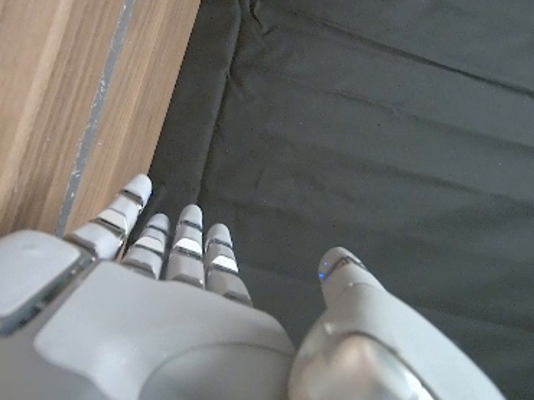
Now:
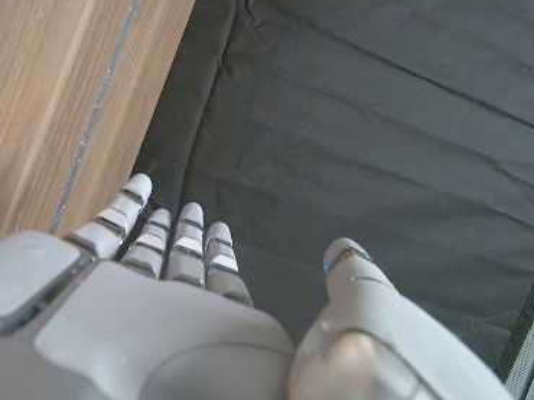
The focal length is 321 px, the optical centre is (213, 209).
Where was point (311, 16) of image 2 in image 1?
[323, 16]
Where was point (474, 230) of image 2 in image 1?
[532, 235]
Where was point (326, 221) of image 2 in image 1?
[361, 238]
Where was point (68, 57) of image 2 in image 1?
[44, 58]
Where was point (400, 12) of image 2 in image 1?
[421, 2]
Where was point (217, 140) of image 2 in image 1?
[231, 159]
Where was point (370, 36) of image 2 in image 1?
[390, 31]
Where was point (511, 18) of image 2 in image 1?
out of view
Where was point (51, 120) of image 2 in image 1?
[26, 144]
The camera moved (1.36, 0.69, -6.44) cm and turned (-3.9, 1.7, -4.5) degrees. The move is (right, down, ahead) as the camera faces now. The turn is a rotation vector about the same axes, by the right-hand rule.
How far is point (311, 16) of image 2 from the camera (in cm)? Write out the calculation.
Same point in image 1: (323, 16)
Lens distortion: small, but non-square pixels can throw off triangulation
Depth by eye ≈ 57.8 cm
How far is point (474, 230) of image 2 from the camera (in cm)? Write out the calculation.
Same point in image 1: (532, 235)
Lens distortion: small
With the camera's turn undone = (532, 235) rotated by (3.9, -1.7, 4.5) degrees = (510, 236)
Parallax in x = 510 - 474 = 36 px
Pixels from centre = 510 - 213 = 297 px
Depth = (focal length · move right - pixels from centre · move ahead) / parallax = (321 · 1.36 - 297 · (-6.44)) / 36 = (436.56 - (-1912.68)) / 36 = 2349.24 / 36 = 65.3 cm
